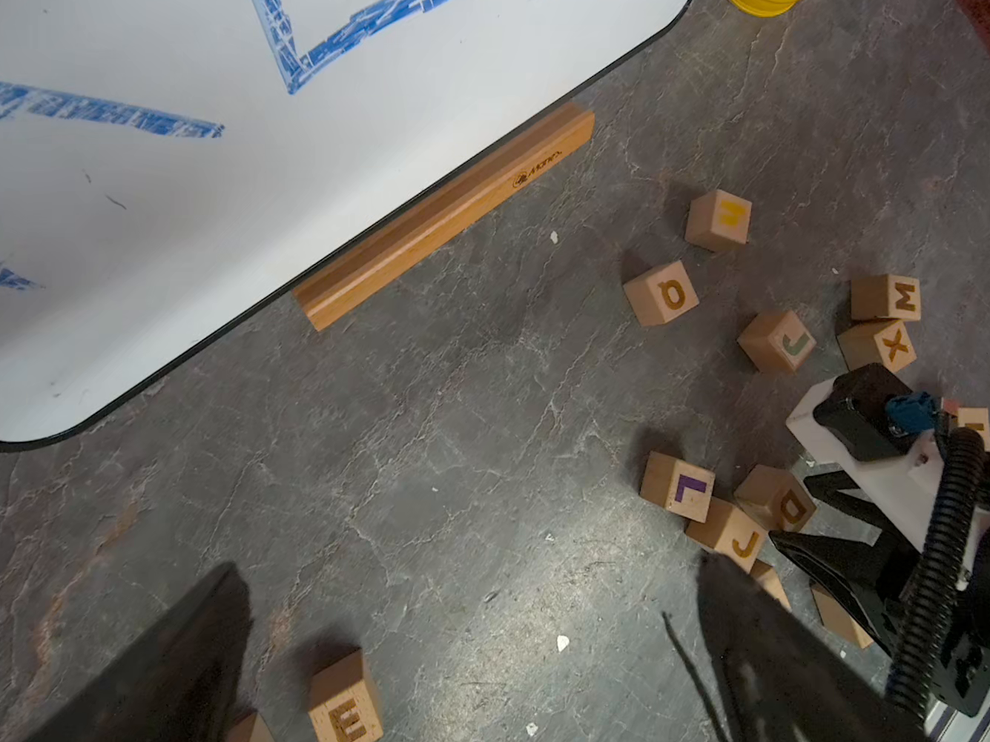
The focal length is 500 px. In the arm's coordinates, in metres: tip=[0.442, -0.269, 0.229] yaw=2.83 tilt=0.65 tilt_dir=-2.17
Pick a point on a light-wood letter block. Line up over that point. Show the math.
Light-wood letter block: pixel (337, 713)
Where the gripper would land: (398, 443)
Error right in the picture ≈ -0.030 m
Error up in the picture ≈ -0.121 m
Picture right, in the arm's axes = (cos(yaw), sin(yaw)) = (cos(2.83), sin(2.83)) = (-0.952, 0.307)
Picture up, in the arm's axes = (-sin(yaw), cos(yaw)) = (-0.307, -0.952)
Move = error right × picture right + error up × picture up = -0.030 × (-0.952, 0.307) + (-0.121) × (-0.307, -0.952) = (0.066, 0.106) m
Target = tip + move = (0.442, -0.269) + (0.066, 0.106) = (0.508, -0.163) m
Distance to move = √(0.066² + 0.106²) = 0.125 m
Already lined up (within 0.02 m)? 0.125 ≥ 0.02, so no
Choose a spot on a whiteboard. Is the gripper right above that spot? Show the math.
Whiteboard: pixel (119, 76)
Where the gripper would land: (398, 443)
Error right in the picture ≈ -0.089 m
Error up in the picture ≈ 0.114 m
Picture right, in the arm's axes = (cos(yaw), sin(yaw)) = (cos(2.83), sin(2.83)) = (-0.952, 0.307)
Picture up, in the arm's axes = (-sin(yaw), cos(yaw)) = (-0.307, -0.952)
Move = error right × picture right + error up × picture up = -0.089 × (-0.952, 0.307) + 0.114 × (-0.307, -0.952) = (0.050, -0.136) m
Target = tip + move = (0.442, -0.269) + (0.050, -0.136) = (0.492, -0.405) m
Distance to move = √(0.050² + (-0.136)²) = 0.145 m
Lined up (within 0.02 m)? 0.145 ≥ 0.02, so no
